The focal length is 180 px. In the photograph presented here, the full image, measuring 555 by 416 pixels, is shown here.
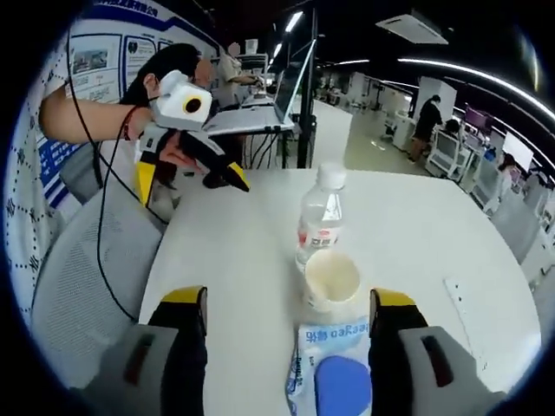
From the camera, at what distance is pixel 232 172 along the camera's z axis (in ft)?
0.81

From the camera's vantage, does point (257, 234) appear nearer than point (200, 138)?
No

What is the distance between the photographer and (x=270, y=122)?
1.461 ft

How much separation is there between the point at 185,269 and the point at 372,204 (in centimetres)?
45.6

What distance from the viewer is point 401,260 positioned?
307mm

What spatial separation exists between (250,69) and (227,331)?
16.788 ft

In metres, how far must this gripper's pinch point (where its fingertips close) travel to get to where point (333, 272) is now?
0.10

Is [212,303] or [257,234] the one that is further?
[257,234]

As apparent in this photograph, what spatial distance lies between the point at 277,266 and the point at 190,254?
162 mm

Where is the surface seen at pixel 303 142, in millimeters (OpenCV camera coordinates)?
(61, -251, 631)

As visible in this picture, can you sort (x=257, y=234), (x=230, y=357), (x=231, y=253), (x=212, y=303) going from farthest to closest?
(x=257, y=234), (x=231, y=253), (x=212, y=303), (x=230, y=357)

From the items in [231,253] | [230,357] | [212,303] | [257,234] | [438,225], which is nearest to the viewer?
[230,357]

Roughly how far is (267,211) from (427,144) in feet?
11.10

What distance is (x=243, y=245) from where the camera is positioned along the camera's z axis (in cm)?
32.5

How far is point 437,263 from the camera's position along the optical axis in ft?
0.97

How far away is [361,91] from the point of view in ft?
13.22

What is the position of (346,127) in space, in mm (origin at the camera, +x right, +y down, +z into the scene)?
(638, -888, 1725)

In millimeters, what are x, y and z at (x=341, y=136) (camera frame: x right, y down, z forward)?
(591, -806, 1791)

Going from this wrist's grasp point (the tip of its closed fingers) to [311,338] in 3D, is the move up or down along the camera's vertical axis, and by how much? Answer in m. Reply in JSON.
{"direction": "down", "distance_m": 0.109}

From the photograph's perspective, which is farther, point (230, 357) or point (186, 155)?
point (186, 155)

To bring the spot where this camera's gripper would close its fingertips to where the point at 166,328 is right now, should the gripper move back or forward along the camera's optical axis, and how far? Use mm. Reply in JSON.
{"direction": "back", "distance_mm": 72}

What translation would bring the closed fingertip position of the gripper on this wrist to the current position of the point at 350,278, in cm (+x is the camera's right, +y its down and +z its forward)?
(6.6, 2.5, 7.1)

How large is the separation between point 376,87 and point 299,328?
5.63m

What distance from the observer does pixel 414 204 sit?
0.46m

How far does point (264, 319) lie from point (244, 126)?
44.0 cm

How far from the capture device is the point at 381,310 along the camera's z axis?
0.08 meters

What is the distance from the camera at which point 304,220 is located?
0.749 ft
